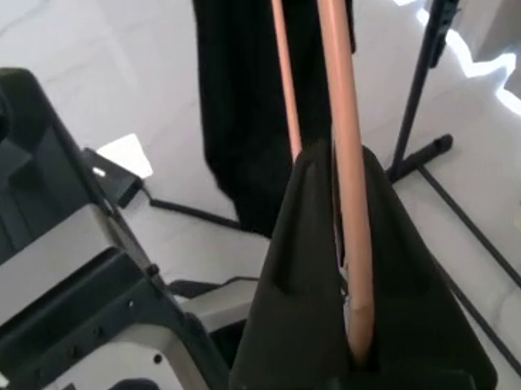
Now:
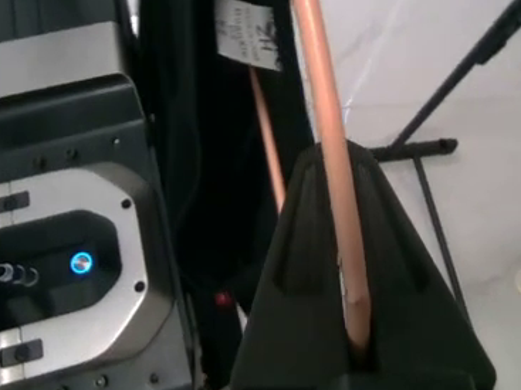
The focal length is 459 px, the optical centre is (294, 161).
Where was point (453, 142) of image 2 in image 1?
[447, 138]
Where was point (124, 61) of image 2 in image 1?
[111, 233]
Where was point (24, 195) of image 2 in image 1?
[70, 387]
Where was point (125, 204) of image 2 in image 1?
[157, 360]
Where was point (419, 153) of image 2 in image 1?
[421, 161]
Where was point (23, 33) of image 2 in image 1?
[20, 246]
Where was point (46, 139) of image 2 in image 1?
[72, 327]
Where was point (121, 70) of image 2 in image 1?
[111, 242]
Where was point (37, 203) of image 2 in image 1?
out of view
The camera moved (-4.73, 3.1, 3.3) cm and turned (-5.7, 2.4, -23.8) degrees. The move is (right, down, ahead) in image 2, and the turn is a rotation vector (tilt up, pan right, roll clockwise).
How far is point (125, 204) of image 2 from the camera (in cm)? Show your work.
In image 1: (157, 360)
Lens distortion: small
Without the rotation = (157, 360) rotated by (5.7, -2.4, 23.8) degrees = (82, 238)
Shift in x = 82 − 125 = -43 px
Pixels from centre = 82 − 294 = -212 px
Depth = (focal length × move right − pixels from centre × move ahead) ÷ shift = (459 × (-4.73) − (-212) × 3.3) ÷ (-43) = (-2171.07 − (-699.6)) ÷ (-43) = -1471.47 ÷ (-43) = 34.2 cm
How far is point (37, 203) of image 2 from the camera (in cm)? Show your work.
In image 1: out of view, so can't triangulate
Estimated depth ≈ 33.0 cm
